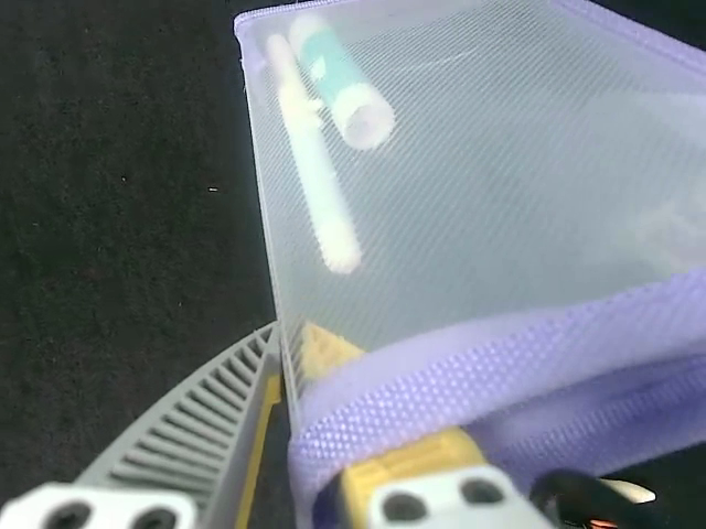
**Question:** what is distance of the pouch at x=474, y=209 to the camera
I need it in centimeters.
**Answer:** I'd say 17.9 cm.

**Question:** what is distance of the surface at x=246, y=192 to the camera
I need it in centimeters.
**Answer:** I'd say 24.6 cm.

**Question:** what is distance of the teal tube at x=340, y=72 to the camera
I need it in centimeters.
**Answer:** I'd say 20.1 cm.

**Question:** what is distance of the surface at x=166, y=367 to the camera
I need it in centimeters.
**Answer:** I'd say 26.0 cm.

